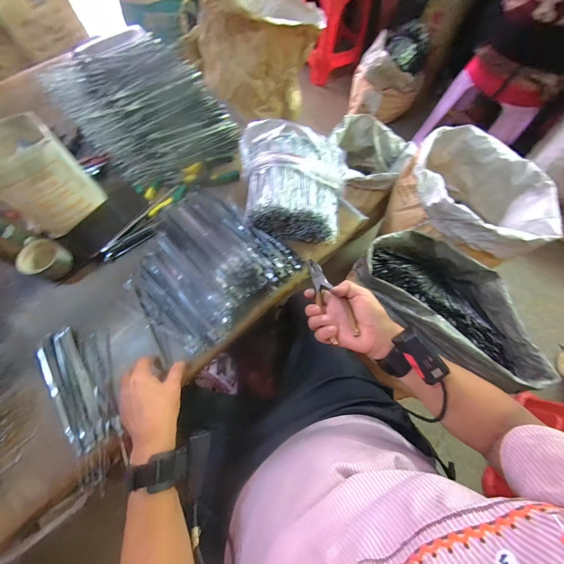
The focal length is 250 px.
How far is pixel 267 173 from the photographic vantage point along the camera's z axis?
17.83 inches

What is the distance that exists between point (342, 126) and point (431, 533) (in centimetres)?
101.3

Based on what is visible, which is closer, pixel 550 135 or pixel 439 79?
pixel 550 135

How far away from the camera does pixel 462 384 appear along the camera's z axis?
34.3cm

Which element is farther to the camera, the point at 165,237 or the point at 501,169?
the point at 501,169

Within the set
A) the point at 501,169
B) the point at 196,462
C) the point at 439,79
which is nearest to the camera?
the point at 196,462

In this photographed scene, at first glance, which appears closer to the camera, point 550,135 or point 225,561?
point 225,561

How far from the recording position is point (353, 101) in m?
1.455

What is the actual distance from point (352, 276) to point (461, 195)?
61.3 centimetres

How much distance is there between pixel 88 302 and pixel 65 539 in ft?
3.324

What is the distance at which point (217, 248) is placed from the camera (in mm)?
411

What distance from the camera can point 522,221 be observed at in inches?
27.52

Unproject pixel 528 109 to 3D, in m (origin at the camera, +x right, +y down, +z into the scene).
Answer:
(0.994, -0.696, 1.014)

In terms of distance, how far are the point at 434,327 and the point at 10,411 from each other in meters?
0.730

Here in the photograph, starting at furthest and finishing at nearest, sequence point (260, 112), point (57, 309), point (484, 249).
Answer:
point (260, 112)
point (484, 249)
point (57, 309)

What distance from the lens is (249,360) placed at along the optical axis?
2.926 ft

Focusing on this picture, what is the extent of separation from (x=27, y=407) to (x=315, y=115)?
196.4cm

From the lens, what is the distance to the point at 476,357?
1.593ft

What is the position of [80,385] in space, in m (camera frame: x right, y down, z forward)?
(-0.310, 0.160, 0.387)

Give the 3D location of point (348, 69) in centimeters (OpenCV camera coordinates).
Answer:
(42.7, -135.4, 160.6)

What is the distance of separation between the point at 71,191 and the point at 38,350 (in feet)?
0.897

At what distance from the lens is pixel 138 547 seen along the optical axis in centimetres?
25.8

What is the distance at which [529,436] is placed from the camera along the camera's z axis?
0.265 m
